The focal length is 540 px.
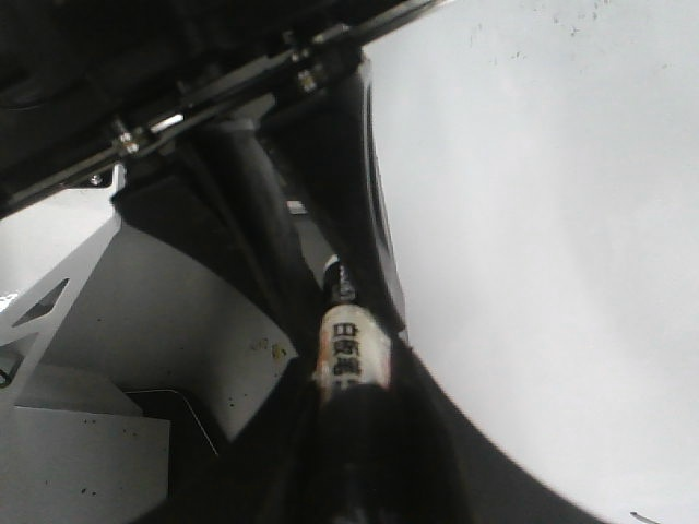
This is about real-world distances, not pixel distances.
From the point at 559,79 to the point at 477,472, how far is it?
0.396 metres

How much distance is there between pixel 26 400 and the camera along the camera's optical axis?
0.576m

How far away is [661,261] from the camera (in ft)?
1.057

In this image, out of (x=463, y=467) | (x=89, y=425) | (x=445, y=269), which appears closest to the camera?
(x=463, y=467)

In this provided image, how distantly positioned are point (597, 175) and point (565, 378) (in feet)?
0.450

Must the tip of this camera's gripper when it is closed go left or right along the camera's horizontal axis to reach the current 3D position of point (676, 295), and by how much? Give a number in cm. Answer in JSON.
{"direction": "right", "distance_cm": 18.7}

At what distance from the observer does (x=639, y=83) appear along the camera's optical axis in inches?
14.01

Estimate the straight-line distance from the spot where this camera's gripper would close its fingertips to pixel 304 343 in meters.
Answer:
0.044

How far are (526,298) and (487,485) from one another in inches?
13.34

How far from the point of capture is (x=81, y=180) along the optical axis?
0.446 feet

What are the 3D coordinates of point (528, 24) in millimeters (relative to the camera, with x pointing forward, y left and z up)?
(439, -147, 182)

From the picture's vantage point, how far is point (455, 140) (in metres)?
0.477

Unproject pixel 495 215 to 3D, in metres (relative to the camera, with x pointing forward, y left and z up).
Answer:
(0.425, -0.118, 0.027)

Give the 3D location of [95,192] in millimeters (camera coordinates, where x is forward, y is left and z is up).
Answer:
(419, 194, 44)

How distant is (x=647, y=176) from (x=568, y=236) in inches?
2.38

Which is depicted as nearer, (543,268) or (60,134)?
(60,134)

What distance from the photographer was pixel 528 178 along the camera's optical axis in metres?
0.407

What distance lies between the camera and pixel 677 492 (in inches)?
11.36

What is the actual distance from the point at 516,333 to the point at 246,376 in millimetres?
853

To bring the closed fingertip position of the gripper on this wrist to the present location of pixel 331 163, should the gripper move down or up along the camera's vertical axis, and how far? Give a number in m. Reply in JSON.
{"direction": "up", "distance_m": 0.052}

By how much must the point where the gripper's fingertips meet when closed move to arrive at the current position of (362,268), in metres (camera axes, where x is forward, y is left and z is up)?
(0.030, -0.001, 0.027)

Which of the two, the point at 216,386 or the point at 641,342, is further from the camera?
the point at 216,386

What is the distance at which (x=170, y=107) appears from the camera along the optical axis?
11.9cm

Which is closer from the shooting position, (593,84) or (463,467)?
(463,467)

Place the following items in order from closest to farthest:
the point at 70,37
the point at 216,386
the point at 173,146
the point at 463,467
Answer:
the point at 463,467, the point at 70,37, the point at 173,146, the point at 216,386

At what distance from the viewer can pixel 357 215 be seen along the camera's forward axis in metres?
0.137
